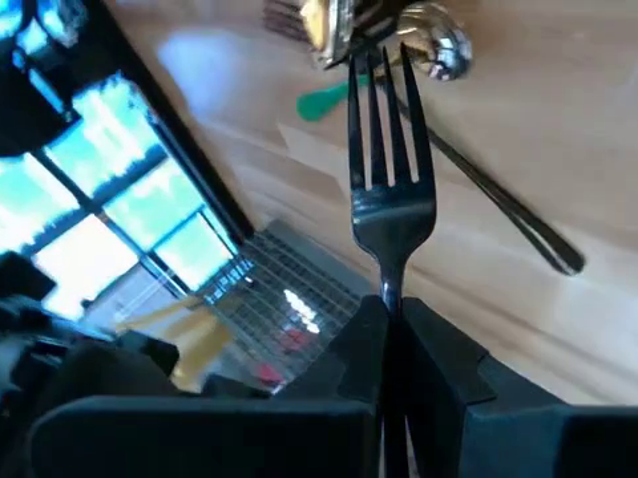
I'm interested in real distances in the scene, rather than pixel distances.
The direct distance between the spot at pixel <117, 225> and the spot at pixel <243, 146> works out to 2892 millimeters.
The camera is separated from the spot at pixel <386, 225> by 99 millimeters.
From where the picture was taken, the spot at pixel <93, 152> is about 2889 millimeters away.
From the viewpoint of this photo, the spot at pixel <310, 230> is 476 millimeters away.
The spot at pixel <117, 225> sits 3032 millimeters from the camera.
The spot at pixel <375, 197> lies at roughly 101 millimeters from the camera.
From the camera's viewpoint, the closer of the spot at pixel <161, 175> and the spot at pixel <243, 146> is the spot at pixel <243, 146>.
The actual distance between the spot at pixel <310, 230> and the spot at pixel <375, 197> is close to 375 millimeters.
